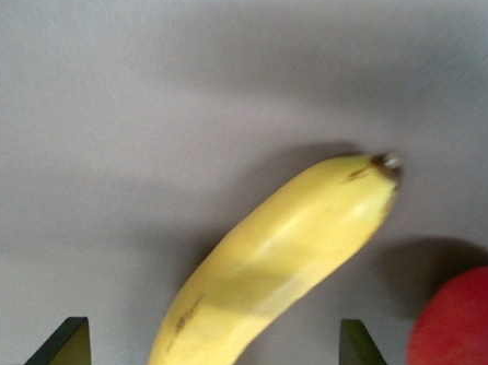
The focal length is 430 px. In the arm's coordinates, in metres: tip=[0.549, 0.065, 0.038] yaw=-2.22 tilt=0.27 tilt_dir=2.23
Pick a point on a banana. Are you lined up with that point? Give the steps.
Banana: at (266, 281)
Spot straight below the gripper: (217, 326)
Gap right in the picture ≈ 0.019 m
Gap up in the picture ≈ 0.022 m
Picture right, in the arm's axes = (cos(yaw), sin(yaw)) = (cos(-2.22), sin(-2.22)) = (-0.605, -0.797)
Picture up, in the arm's axes = (-sin(yaw), cos(yaw)) = (0.797, -0.605)
Move = gap right × picture right + gap up × picture up = 0.019 × (-0.605, -0.797) + 0.022 × (0.797, -0.605) = (0.006, -0.028) m
Goal = tip + move = (0.549, 0.065) + (0.006, -0.028) = (0.555, 0.037) m
Distance to move = √(0.006² + (-0.028)²) = 0.029 m
Lined up (within 0.02 m)? 0.029 ≥ 0.02, so no
